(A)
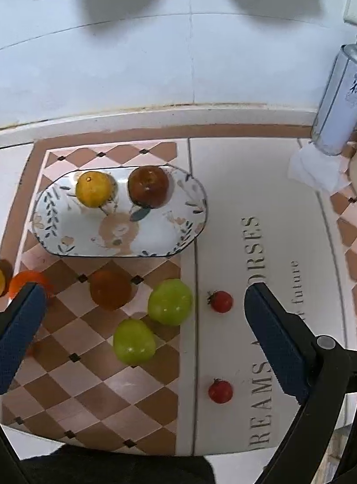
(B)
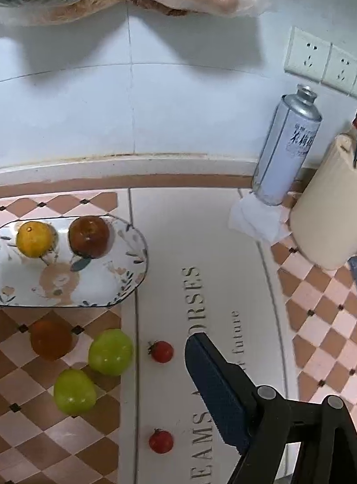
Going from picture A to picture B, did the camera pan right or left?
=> right
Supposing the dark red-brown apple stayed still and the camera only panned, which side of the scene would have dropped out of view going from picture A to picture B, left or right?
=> left
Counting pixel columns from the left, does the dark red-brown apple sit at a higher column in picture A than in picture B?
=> yes
